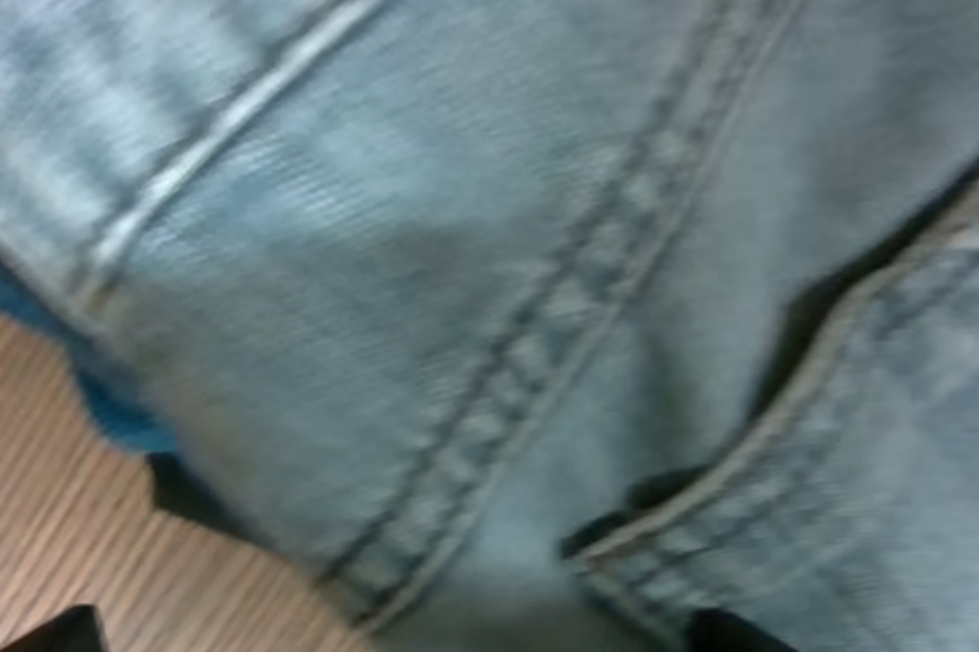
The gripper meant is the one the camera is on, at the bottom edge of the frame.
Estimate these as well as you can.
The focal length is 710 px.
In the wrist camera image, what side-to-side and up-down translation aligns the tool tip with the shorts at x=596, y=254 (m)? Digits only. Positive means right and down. 0.020, -0.051
